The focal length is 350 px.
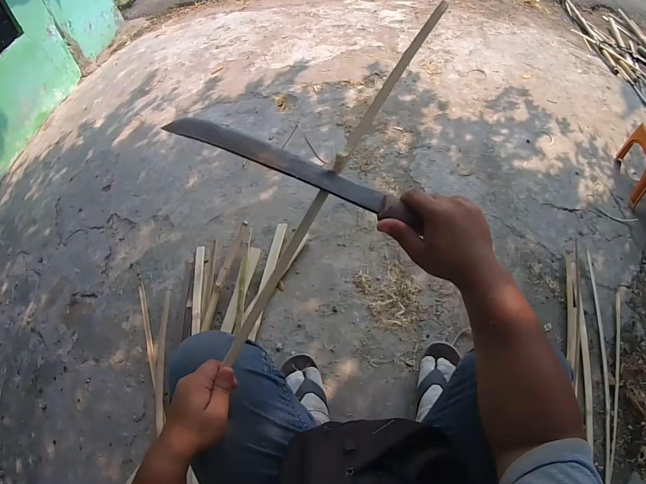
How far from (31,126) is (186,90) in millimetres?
1051

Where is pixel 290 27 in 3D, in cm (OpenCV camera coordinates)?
(-19.1, -123.4, 173.2)

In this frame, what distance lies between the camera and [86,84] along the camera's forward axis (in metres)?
1.718

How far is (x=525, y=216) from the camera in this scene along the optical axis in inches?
36.55

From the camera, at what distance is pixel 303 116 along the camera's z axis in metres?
1.236

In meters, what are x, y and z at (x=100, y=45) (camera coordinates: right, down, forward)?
(-1.661, -1.488, 1.915)

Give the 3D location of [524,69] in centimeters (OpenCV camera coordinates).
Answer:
(92.9, -83.1, 130.4)

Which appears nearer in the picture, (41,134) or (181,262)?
(181,262)

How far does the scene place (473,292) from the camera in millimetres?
351

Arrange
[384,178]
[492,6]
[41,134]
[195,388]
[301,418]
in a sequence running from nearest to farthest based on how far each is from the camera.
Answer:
[195,388] < [301,418] < [384,178] < [41,134] < [492,6]

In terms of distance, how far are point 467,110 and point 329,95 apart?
53.6 centimetres

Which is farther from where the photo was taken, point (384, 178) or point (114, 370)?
point (384, 178)

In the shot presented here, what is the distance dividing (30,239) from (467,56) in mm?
2039

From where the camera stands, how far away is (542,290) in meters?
0.825

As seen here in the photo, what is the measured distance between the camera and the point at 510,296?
0.333 metres

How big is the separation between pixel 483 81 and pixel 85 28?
2.672m

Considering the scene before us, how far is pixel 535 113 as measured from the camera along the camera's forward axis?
1.140m

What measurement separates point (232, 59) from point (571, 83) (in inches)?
66.26

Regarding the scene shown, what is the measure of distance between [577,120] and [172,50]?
85.26 inches

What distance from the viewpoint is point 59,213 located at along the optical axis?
1073 millimetres

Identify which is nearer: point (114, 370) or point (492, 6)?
point (114, 370)

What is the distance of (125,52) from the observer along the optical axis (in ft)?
6.362

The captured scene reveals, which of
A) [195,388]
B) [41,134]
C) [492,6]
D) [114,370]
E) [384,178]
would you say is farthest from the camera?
[492,6]
